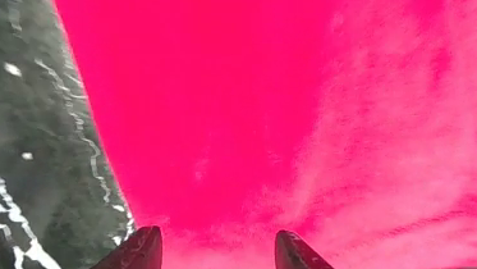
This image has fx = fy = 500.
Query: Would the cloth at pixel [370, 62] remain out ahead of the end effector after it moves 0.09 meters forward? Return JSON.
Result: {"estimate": false}
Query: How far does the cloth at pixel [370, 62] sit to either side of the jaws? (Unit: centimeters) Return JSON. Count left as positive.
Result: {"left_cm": -4.7}
